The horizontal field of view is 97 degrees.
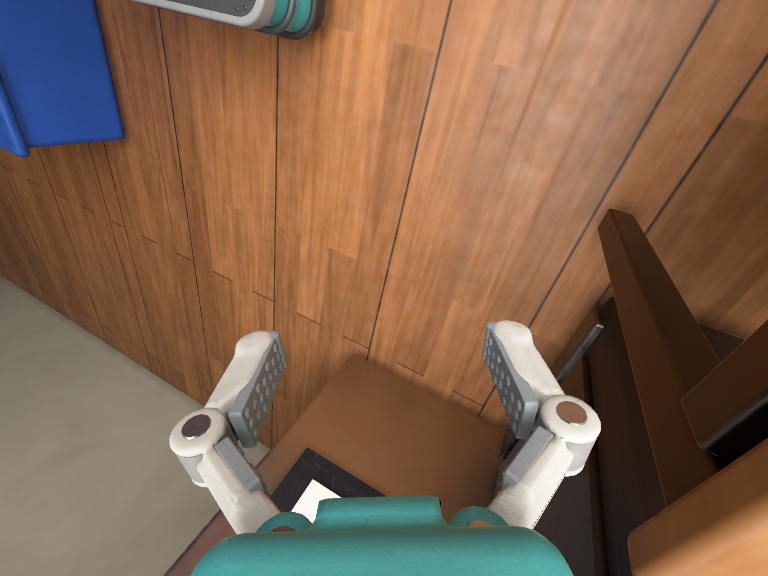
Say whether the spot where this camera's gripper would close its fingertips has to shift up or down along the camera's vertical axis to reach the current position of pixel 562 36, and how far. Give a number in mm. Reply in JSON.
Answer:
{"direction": "up", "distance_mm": 542}

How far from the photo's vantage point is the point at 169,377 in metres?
2.336

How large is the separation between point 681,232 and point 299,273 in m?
1.164

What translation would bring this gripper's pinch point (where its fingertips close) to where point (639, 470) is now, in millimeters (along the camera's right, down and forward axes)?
(354, 233, 348)

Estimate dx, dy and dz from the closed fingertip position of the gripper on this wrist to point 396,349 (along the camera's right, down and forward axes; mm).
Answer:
(48, 217, 1178)

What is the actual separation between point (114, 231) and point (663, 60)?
2294mm

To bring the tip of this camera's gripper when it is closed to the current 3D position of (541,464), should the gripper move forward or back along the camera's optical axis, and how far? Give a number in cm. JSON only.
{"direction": "back", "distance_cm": 4.7}

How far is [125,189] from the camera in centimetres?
159.2

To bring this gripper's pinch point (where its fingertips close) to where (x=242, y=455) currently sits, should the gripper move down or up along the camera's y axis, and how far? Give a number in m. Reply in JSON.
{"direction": "down", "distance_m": 0.019}

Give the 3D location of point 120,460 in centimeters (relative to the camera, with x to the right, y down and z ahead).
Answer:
(-151.2, 99.0, 193.5)

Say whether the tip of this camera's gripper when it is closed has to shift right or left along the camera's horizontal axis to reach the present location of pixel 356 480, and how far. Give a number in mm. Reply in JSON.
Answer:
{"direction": "left", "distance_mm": 78}

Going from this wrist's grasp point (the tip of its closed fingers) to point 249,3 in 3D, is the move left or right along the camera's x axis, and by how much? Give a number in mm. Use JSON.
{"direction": "left", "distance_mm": 270}

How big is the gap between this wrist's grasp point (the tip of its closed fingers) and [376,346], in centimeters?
123.6

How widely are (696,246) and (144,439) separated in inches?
106.96

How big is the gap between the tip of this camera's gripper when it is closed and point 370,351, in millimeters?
1268

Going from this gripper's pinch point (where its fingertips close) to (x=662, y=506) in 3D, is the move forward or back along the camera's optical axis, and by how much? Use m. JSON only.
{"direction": "forward", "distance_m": 0.292}

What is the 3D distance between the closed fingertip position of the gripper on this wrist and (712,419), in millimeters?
267

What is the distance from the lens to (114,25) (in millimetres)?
1192

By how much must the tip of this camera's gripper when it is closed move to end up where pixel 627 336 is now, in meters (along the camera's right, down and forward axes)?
(0.315, 0.044, 0.317)

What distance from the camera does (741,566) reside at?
0.184 meters
